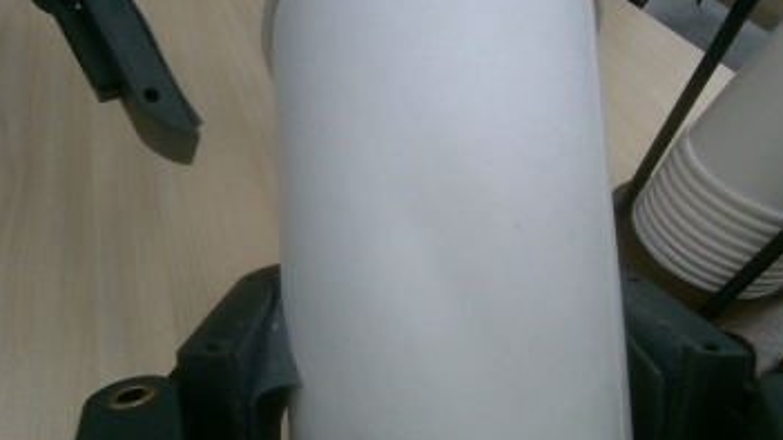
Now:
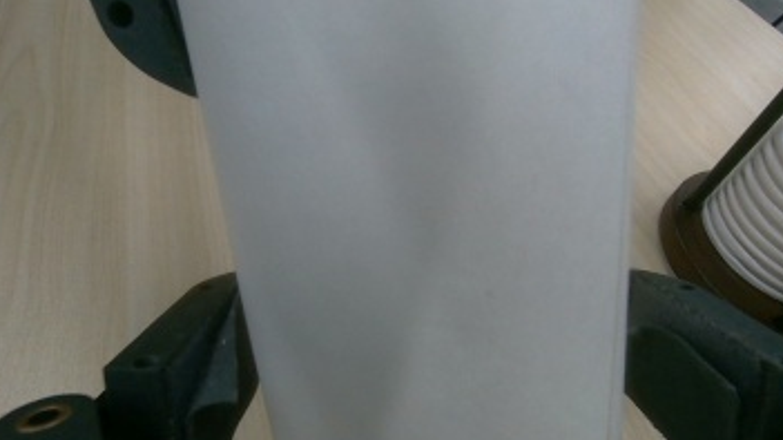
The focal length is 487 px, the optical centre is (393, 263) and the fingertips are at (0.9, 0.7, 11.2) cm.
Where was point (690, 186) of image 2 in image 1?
[618, 195]
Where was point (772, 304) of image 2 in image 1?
[697, 292]
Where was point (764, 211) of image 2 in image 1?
[679, 210]
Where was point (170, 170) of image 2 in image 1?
[136, 216]
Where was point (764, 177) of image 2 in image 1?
[675, 180]
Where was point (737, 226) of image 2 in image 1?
[660, 226]
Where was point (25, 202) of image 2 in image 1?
out of view
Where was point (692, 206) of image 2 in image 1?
[623, 211]
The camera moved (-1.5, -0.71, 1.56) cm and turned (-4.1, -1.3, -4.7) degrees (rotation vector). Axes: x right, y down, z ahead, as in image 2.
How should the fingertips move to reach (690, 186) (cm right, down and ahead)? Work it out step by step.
Match in image 1: (618, 195)
Lens distortion: small
Corrected for the turn = (618, 195) rotated by (4.1, 1.3, 4.7) degrees = (641, 178)
Shift in x = 641 - 690 = -49 px
Pixels from centre = 641 - 393 = 248 px
Depth = (focal length * move right - pixels from centre * move ahead) / shift = (487 * (-1.5) - 248 * 1.56) / (-49) = (-730.5 - 386.88) / (-49) = -1117.38 / (-49) = 22.8 cm
Right of the camera ≈ 14.0 cm
Down from the camera ≈ -3.7 cm
Offset = (right, down, depth) - fingertips = (14.0, -3.7, 22.8) - (0.9, 0.7, 11.2) = (13.1, -4.4, 11.6) cm
Between the fingers? no
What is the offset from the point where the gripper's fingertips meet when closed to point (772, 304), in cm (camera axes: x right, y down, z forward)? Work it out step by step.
Match in image 1: (697, 292)
Lens distortion: small
Corrected for the turn = (697, 292) rotated by (4.1, 1.3, 4.7) degrees = (709, 283)
Shift in x = 709 - 772 = -63 px
Pixels from centre = 709 - 393 = 316 px
Depth = (focal length * move right - pixels from centre * move ahead) / shift = (487 * (-1.5) - 316 * 1.56) / (-63) = (-730.5 - 492.96) / (-63) = -1223.46 / (-63) = 19.4 cm
Right of the camera ≈ 15.3 cm
Down from the camera ≈ 1.7 cm
Offset = (right, down, depth) - fingertips = (15.3, 1.7, 19.4) - (0.9, 0.7, 11.2) = (14.4, 1.0, 8.2) cm
Between the fingers? no
